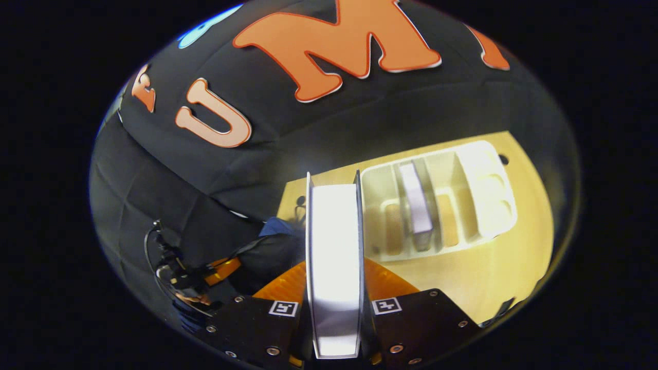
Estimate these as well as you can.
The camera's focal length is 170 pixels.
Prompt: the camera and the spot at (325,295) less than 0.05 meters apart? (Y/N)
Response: N

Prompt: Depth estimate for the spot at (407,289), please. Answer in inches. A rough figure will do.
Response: About 3 inches.

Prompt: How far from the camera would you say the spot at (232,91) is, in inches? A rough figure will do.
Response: 12 inches or so.

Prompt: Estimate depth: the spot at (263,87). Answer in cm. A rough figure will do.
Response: The spot at (263,87) sits about 30 centimeters away.

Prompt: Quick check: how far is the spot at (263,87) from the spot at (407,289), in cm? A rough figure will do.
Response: About 47 centimeters apart.

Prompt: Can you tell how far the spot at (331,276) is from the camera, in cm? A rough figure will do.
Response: It's about 10 centimeters away.

